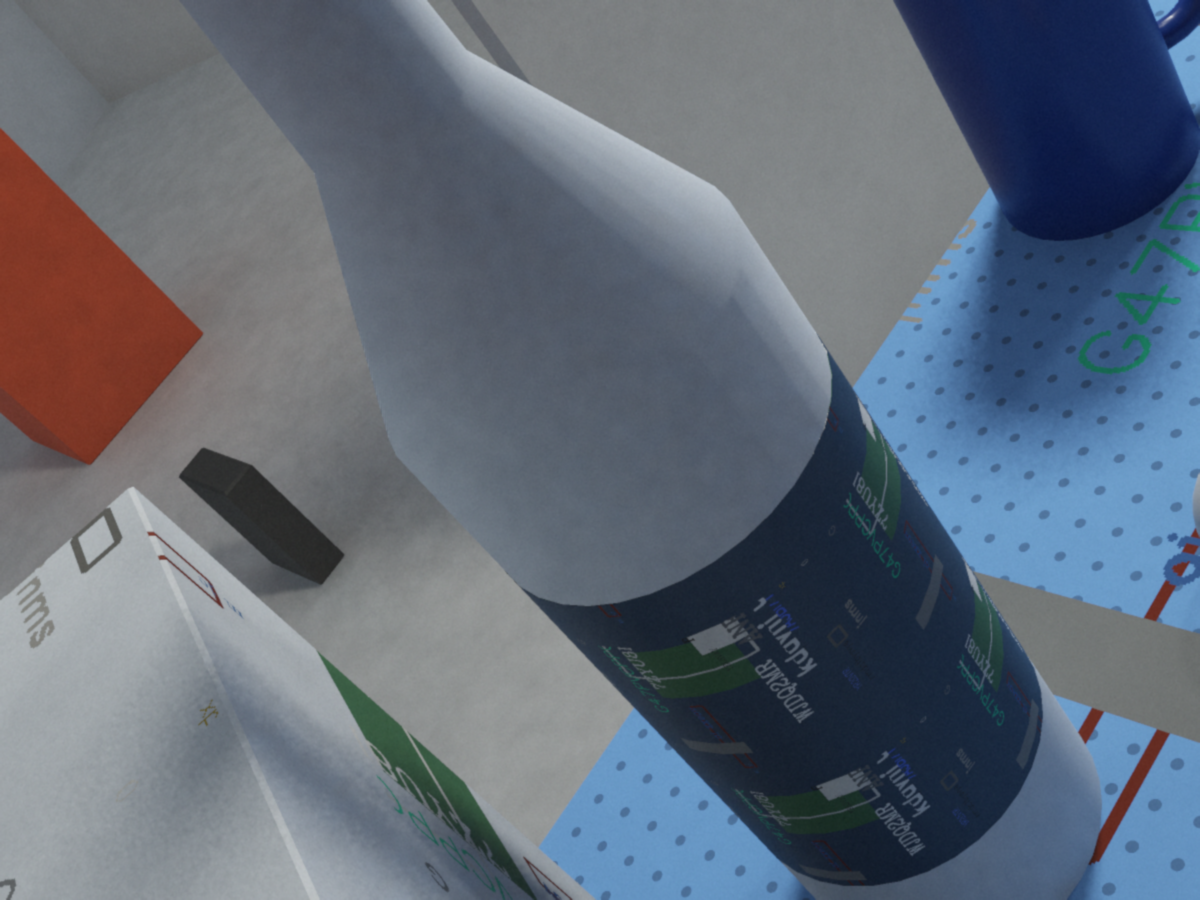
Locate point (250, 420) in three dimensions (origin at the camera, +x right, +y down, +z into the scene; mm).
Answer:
(-581, -49, 2714)

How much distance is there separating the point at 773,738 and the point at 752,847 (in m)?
0.123

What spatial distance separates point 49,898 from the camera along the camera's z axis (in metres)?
0.223

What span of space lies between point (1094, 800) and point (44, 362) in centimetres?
268.2

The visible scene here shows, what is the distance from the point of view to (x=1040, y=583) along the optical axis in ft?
1.442

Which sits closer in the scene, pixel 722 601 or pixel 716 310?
pixel 716 310

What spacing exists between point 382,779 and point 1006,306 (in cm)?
30.6

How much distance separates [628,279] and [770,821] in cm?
14.0

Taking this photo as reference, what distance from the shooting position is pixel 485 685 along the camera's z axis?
77.84 inches

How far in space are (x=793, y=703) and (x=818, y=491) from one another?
0.150 feet

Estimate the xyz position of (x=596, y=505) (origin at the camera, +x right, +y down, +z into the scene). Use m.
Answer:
(-0.001, 0.009, 0.276)

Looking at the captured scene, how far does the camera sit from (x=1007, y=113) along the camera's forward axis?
1.602ft

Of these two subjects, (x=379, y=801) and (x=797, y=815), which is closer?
(x=379, y=801)

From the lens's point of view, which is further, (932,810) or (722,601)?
(932,810)

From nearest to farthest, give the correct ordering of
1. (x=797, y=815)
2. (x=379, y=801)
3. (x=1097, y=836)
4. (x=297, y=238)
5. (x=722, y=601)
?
(x=379, y=801), (x=722, y=601), (x=797, y=815), (x=1097, y=836), (x=297, y=238)

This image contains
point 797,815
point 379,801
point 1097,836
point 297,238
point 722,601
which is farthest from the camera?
point 297,238

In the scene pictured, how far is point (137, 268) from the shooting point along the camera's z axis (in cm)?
290.9

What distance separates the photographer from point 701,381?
0.271m

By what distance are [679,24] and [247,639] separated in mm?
1451

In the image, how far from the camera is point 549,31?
1539 millimetres

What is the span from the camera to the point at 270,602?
2337mm

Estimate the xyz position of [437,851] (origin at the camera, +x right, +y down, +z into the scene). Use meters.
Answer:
(-0.027, 0.067, 0.274)

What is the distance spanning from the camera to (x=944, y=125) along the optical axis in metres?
1.940
